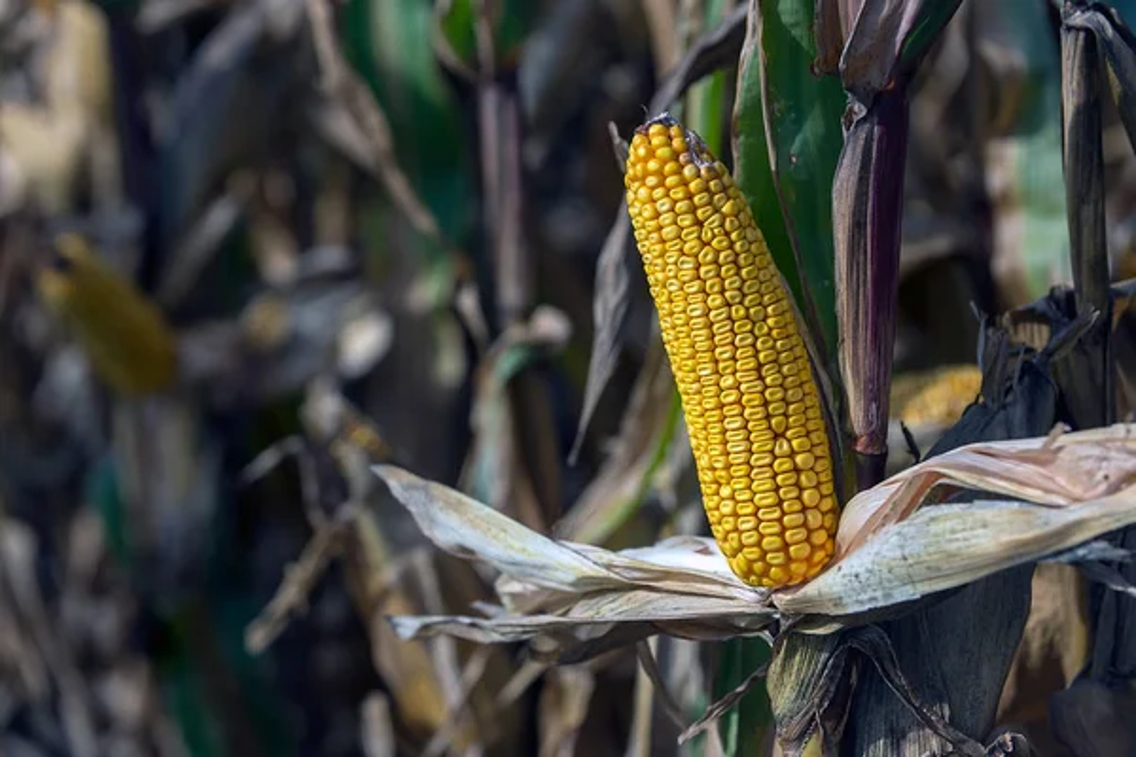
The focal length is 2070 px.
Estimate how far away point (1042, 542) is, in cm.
75.6
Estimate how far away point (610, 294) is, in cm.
95.7
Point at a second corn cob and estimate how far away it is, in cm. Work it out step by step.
Pixel: (735, 358)
Edges: (659, 116), (799, 581)
Apparent size = sqrt((799 - 659)**2 + (581 - 116)**2) = 486 px
Real size ~ 18.5 cm
Depth = focal length * real size / apparent size = 2070 * 18.5 / 486 = 78.8 cm
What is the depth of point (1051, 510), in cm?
75.8
